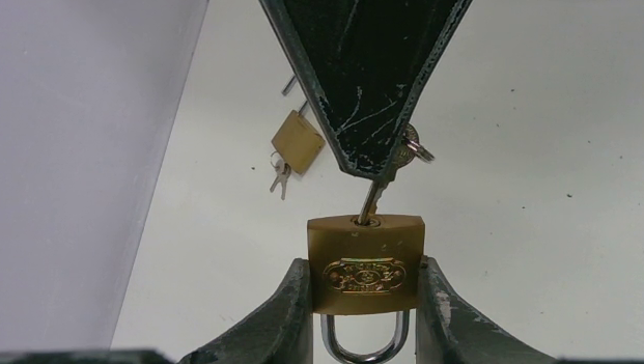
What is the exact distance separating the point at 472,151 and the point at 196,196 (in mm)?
421

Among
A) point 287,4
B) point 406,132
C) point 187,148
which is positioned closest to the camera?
point 287,4

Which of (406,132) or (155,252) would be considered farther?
(155,252)

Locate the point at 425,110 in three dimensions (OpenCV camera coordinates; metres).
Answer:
(0.106, -0.072, 0.451)

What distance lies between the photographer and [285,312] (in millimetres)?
95

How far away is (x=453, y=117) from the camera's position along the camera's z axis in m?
0.429

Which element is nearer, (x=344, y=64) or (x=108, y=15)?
(x=344, y=64)

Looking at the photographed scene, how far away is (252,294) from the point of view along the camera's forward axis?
0.562 metres

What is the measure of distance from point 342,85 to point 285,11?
0.022 m

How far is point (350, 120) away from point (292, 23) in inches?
1.09

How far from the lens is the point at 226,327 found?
1.903ft

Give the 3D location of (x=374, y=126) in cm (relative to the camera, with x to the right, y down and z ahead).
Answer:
(1.4, -1.5, 12.1)

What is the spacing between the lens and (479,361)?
0.066 meters

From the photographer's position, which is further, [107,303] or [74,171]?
[107,303]

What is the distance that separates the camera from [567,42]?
0.372m

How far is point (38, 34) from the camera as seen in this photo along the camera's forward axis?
2.086ft

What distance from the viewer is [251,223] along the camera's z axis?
1.926ft

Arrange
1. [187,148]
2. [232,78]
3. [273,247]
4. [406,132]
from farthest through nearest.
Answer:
[187,148], [232,78], [273,247], [406,132]

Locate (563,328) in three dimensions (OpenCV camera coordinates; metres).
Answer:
(0.191, 0.116, 0.329)

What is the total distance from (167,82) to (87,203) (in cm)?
22.4

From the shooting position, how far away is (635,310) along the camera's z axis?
11.81 inches

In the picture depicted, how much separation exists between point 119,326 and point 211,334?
0.234 metres

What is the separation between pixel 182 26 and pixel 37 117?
9.93 inches
